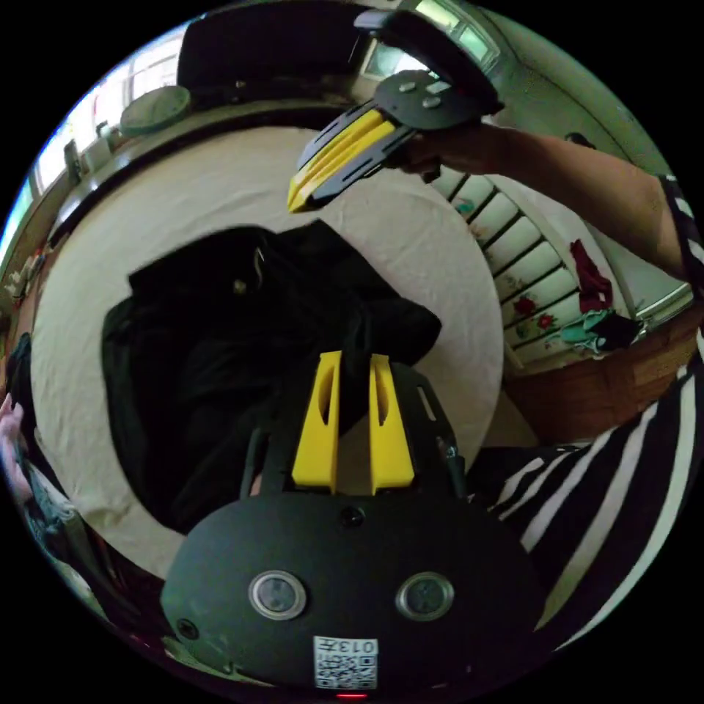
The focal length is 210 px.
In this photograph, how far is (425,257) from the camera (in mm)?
363

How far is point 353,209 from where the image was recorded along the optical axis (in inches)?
13.93

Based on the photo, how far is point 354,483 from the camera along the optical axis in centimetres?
22.4

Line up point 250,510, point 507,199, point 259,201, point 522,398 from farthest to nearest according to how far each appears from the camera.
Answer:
1. point 522,398
2. point 507,199
3. point 259,201
4. point 250,510

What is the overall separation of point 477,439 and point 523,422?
176.9 centimetres

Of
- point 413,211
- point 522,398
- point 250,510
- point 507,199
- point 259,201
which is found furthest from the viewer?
point 522,398

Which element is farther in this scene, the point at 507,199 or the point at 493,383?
the point at 507,199

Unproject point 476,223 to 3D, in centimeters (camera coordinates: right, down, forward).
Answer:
(61.2, -68.2, 80.6)

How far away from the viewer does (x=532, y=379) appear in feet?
3.69

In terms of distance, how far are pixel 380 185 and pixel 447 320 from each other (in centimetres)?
38.9

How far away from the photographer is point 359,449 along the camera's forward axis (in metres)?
0.24

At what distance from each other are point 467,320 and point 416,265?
0.447ft

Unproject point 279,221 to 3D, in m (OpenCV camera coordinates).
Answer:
(-0.132, -0.238, 0.301)

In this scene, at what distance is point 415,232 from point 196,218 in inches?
17.28

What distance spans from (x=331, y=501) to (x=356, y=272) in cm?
29.7

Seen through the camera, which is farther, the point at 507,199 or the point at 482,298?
the point at 507,199

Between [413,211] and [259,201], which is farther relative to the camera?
[413,211]

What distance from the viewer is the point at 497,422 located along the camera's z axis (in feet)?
4.33

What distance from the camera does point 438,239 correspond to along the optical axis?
15.51 inches

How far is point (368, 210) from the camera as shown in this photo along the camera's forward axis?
0.36m

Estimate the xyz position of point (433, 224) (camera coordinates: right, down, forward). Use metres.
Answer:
(0.183, -0.314, 0.407)

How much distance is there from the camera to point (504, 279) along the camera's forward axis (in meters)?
0.87

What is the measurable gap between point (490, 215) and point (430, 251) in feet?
2.54
